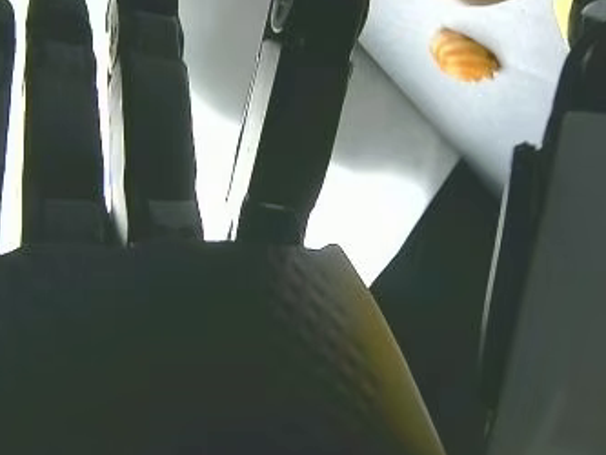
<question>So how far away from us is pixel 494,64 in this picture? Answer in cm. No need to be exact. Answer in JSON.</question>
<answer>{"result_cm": 31}</answer>
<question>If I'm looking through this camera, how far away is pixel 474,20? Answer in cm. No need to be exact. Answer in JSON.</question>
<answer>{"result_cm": 28}</answer>
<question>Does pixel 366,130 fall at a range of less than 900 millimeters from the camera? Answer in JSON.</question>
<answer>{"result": true}</answer>
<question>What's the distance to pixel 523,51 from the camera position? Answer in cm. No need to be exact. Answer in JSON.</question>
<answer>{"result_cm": 28}</answer>
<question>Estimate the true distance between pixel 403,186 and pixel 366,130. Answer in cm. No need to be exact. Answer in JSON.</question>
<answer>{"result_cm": 9}</answer>
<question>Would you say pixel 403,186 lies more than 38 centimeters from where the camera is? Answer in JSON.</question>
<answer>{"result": true}</answer>
